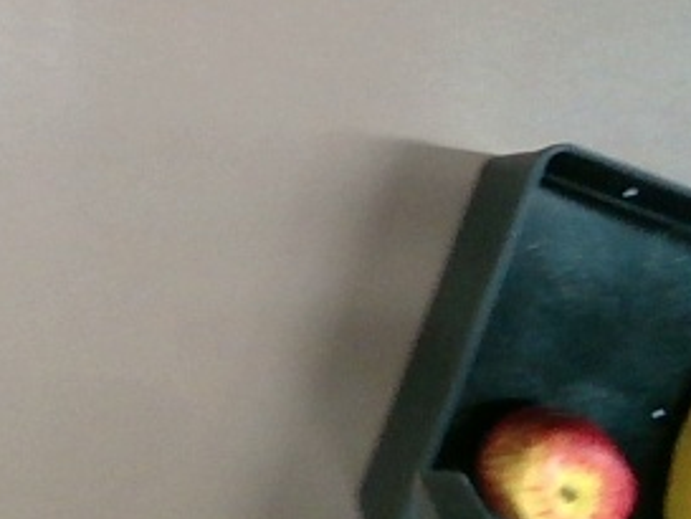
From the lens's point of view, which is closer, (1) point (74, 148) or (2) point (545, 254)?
(1) point (74, 148)

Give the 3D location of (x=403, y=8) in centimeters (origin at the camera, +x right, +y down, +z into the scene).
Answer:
(3.3, -14.3, 55.8)

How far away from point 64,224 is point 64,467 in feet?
0.47

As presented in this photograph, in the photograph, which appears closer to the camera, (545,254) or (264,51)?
(264,51)

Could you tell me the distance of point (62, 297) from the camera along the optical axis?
54.9cm

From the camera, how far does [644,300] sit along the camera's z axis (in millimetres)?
610

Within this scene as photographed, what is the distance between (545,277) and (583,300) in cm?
2.6

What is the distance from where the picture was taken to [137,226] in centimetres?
55.1

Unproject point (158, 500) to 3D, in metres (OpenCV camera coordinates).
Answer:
(-0.110, 0.139, 0.579)

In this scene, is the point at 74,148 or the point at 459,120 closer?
the point at 74,148

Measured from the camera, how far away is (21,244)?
54.0 centimetres

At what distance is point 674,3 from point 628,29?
0.03m

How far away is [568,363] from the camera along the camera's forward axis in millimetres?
609

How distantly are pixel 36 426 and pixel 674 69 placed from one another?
422 mm

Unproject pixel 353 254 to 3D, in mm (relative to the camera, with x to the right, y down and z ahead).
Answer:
(3, -4, 577)

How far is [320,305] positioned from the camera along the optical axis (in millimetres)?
578

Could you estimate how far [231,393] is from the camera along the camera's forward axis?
0.58 m

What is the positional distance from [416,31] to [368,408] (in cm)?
22.0

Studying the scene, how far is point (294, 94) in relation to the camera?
555 mm

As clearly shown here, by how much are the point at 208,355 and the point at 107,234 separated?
0.300ft

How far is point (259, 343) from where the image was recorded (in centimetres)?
57.5
